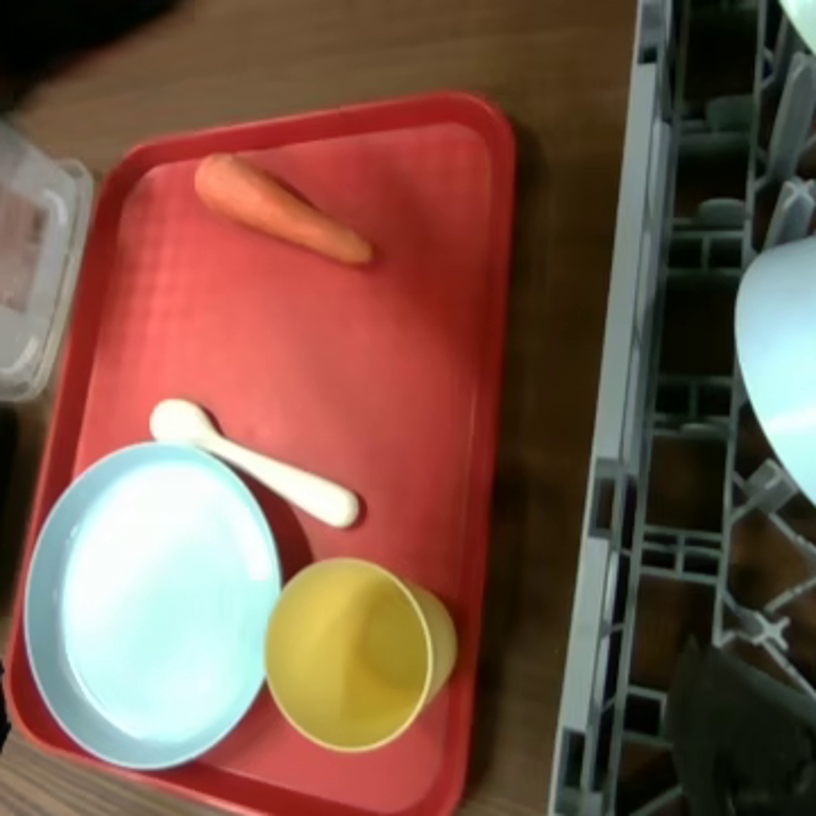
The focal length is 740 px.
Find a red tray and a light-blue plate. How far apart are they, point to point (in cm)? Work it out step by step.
Red tray: at (336, 359), depth ≈ 43.3 cm
Light-blue plate: at (150, 597), depth ≈ 44.9 cm
Offset across the image ≈ 18.3 cm
Depth offset = 44.9 - 43.3 = 1.6 cm
Total distance = sqrt(offset across the image^2 + depth offset^2) = sqrt(18.3^2 + 1.6^2) = 18.4 cm
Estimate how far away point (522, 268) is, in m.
0.398
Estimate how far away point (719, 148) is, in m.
0.356
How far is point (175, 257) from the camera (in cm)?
50.1
